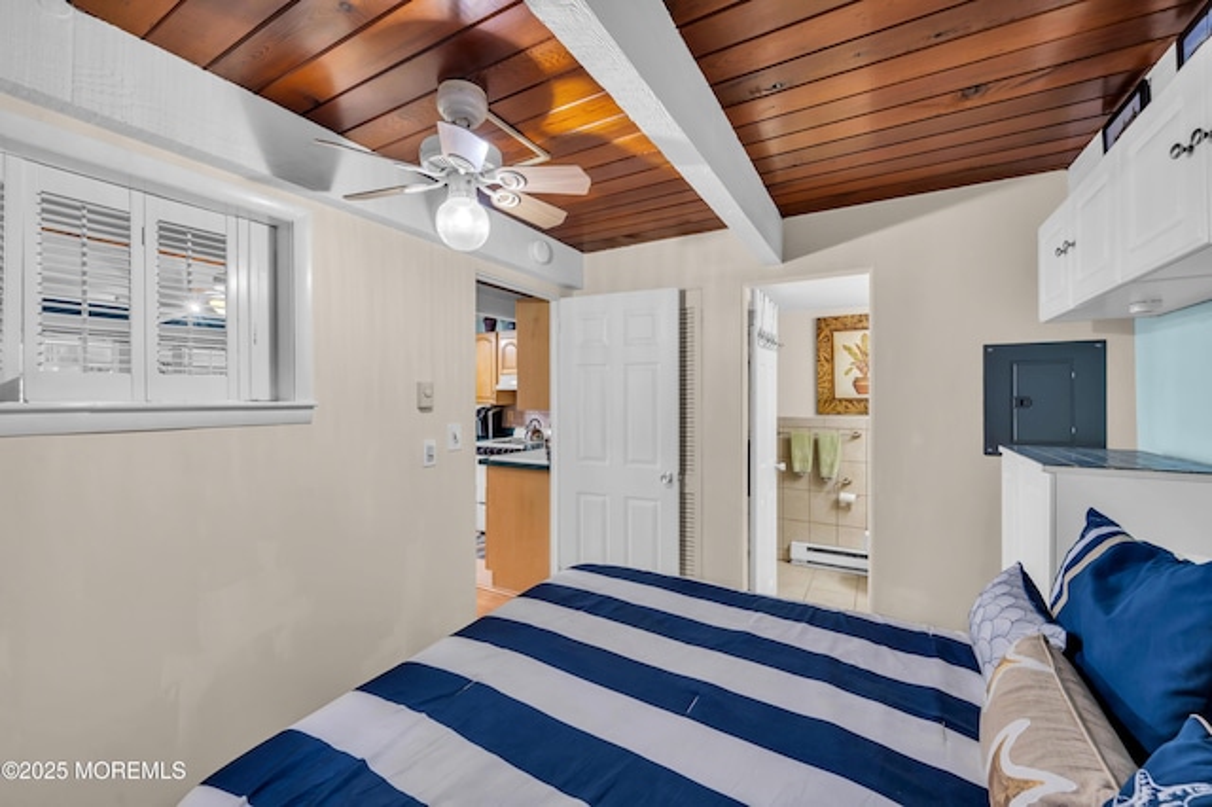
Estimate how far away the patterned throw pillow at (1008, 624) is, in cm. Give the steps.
Edge pixels: (1019, 563), (1056, 647)
Physical size: about 20.3 cm
Size in pixels = sqrt((1056 - 1019)^2 + (647 - 563)^2) = 92 px
Focal length: about 540 px
Depth = focal length * physical size / size in pixels = 540 * 20.3 / 92 = 119.2 cm
